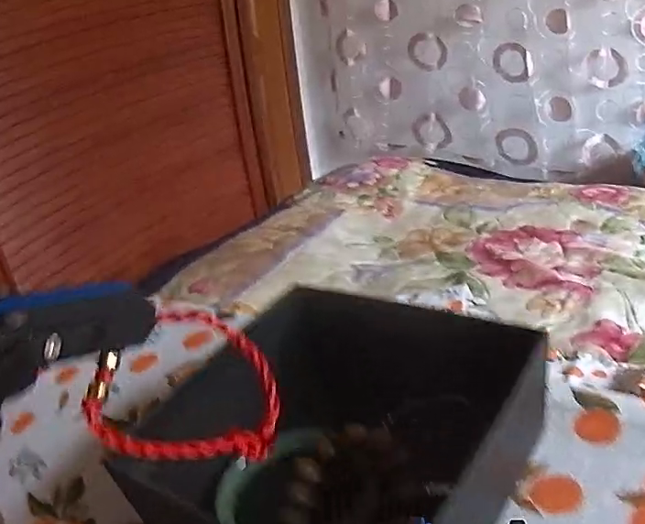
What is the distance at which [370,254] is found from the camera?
1115 mm

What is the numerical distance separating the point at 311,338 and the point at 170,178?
38.93 inches

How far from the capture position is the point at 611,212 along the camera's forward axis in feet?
3.644

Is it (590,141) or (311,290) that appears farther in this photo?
(590,141)

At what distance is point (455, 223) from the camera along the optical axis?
1192 mm

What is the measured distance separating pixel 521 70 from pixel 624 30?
39.1cm

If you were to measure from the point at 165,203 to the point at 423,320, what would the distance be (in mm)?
1030

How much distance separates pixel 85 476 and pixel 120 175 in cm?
89.5

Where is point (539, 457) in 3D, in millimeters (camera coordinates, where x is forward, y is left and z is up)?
(215, -91, -82)

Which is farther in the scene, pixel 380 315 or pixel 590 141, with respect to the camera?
pixel 590 141

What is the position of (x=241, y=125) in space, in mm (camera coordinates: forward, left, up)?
(1341, 205, 332)

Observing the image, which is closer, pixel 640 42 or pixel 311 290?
pixel 311 290

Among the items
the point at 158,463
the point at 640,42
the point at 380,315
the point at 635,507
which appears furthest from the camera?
the point at 640,42

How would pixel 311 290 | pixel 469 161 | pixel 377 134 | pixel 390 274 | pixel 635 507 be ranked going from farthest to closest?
1. pixel 377 134
2. pixel 469 161
3. pixel 390 274
4. pixel 311 290
5. pixel 635 507

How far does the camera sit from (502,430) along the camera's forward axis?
6.63 inches

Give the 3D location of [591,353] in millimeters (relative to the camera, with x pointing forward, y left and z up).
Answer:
(689, -359, -115)

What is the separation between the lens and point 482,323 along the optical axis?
21.8cm

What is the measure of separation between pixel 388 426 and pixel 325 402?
0.147 ft

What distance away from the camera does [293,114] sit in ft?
7.709

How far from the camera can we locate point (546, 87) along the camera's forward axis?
182.3 cm

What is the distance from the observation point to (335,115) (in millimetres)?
2323

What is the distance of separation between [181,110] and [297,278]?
0.489m

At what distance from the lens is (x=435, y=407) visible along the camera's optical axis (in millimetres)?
241
